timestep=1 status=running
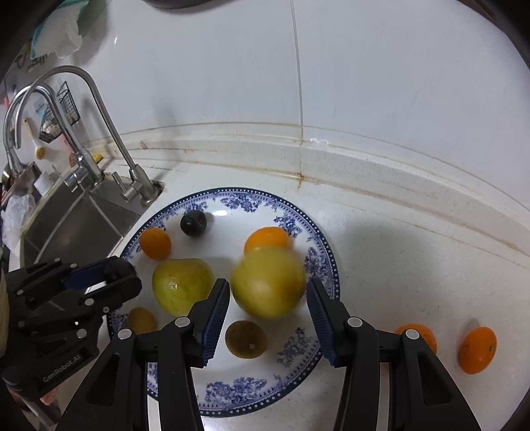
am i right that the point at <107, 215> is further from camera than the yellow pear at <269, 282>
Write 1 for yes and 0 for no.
1
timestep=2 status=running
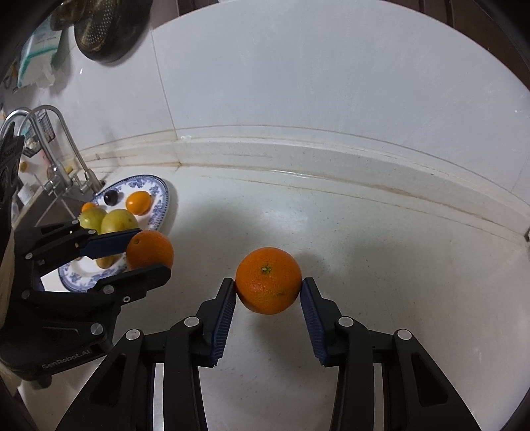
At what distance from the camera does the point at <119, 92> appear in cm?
24.0
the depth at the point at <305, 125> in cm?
23.2
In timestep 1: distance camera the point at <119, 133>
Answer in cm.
35.0
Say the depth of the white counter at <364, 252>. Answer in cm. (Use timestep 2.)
18.6
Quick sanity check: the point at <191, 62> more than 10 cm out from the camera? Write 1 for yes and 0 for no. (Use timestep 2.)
1
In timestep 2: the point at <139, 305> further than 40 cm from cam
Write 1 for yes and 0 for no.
0
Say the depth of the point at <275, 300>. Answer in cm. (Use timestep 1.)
9.8
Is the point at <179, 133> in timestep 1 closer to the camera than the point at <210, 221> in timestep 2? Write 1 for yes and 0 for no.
0
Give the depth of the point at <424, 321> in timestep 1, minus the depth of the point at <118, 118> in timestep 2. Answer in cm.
-16.9
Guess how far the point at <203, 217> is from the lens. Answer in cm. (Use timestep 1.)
19.9
